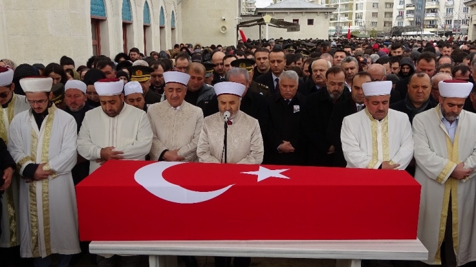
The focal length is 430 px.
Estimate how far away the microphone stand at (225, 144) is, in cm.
371.7
